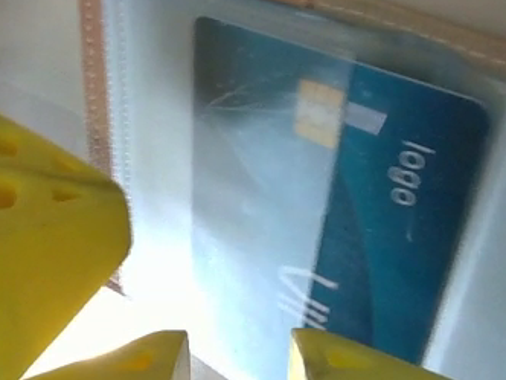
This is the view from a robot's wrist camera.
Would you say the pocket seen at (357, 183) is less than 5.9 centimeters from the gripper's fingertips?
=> yes
